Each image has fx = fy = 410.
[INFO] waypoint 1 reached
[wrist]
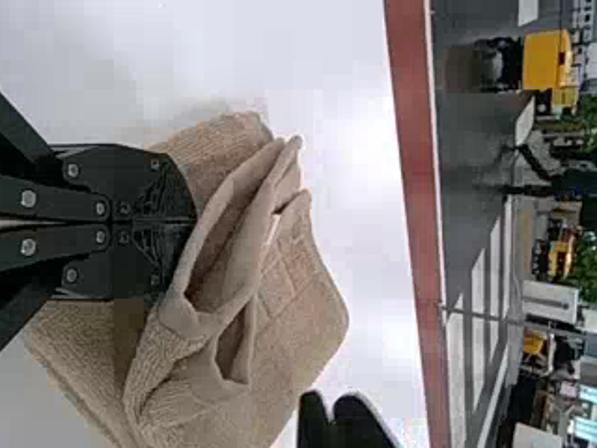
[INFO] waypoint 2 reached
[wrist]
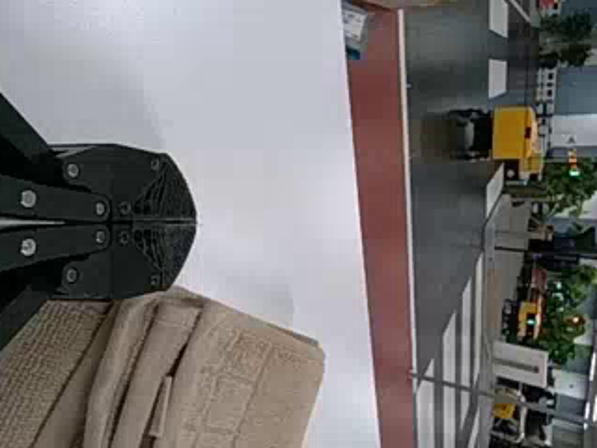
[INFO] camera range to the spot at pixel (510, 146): 4.1 m.
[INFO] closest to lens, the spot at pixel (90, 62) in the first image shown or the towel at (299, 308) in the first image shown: The spot at pixel (90, 62) in the first image shown.
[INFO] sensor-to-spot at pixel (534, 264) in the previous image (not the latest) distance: 7.9 m.
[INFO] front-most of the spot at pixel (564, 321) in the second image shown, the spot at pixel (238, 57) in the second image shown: The spot at pixel (238, 57) in the second image shown.
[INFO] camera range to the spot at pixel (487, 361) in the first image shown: 5.4 m.
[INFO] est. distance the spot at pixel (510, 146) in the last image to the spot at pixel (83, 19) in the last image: 4.6 m.
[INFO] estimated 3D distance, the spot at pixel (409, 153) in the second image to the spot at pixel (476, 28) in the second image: 2.9 m.
